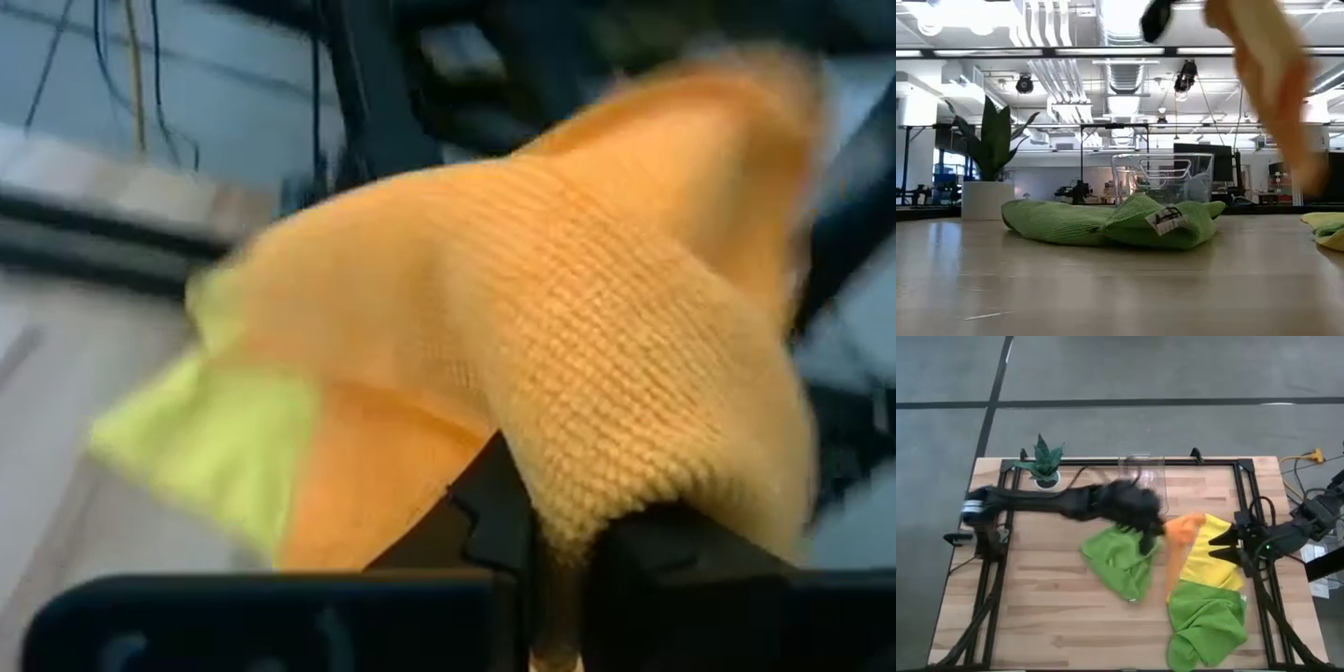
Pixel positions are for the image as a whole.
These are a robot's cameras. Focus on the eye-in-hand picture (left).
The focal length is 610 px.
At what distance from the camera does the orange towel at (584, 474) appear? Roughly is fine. The orange towel at (584, 474) has a depth from the camera of 7 cm.
